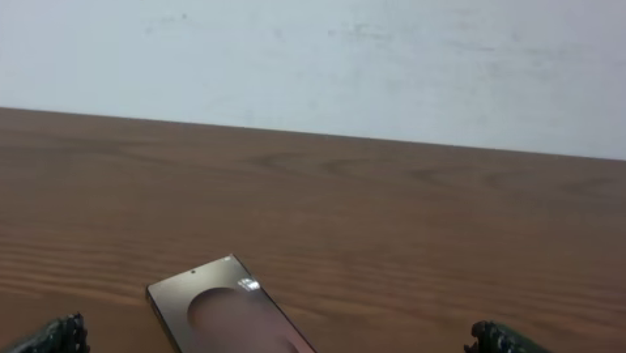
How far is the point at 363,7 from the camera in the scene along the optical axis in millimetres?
546

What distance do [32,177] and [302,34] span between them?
36.1 centimetres

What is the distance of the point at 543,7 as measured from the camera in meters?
0.560

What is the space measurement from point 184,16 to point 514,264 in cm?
47.2

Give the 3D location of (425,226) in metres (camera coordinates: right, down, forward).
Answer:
(0.115, 0.052, 0.442)

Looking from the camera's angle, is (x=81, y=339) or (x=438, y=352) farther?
(x=438, y=352)

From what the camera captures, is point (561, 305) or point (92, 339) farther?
point (561, 305)

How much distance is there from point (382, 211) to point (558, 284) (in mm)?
173

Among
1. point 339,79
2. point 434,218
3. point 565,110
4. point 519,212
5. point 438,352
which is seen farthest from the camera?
point 565,110

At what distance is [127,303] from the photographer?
0.997 ft

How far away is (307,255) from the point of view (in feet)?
1.240

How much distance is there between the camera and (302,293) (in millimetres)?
336

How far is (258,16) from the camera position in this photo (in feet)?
1.781

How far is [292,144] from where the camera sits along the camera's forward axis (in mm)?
578

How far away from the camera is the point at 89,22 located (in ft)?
1.755

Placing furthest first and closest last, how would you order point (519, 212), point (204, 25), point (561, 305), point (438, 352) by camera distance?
point (204, 25) → point (519, 212) → point (561, 305) → point (438, 352)

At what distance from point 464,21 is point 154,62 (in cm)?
40.8

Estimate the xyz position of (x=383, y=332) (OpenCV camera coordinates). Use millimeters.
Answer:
(52, 115, 312)

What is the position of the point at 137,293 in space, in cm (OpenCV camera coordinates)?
(-13.4, 9.0, 31.4)

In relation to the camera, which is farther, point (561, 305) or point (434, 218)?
point (434, 218)

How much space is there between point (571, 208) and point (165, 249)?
0.460 metres

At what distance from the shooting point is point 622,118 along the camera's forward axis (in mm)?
641

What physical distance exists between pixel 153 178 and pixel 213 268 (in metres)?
0.177
